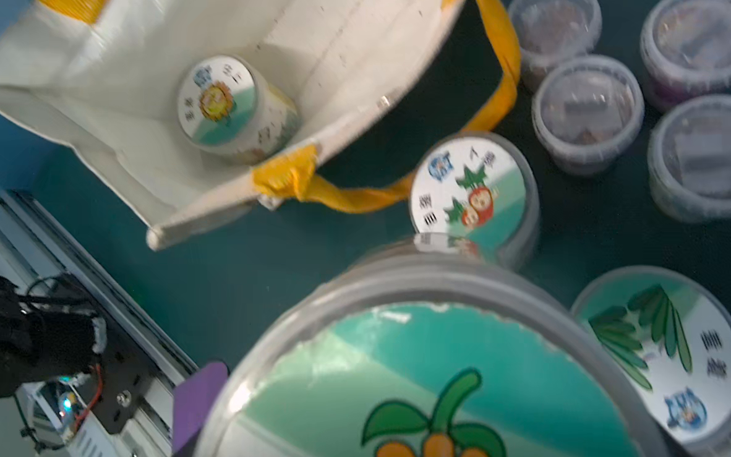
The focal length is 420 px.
**Question:** How far away from the viewer does the large sunflower-lid jar at pixel (421, 413) sit?
**Answer:** 66 millimeters

**Question:** How far away from the viewer does the surface at (168, 273) sit?
**Answer:** 475 millimeters

**Question:** How far away from the viewer does the surface at (618, 341) sit?
**Answer:** 212 millimeters

**Question:** How far away from the viewer does the surface at (164, 159) sit?
**Answer:** 351 millimeters

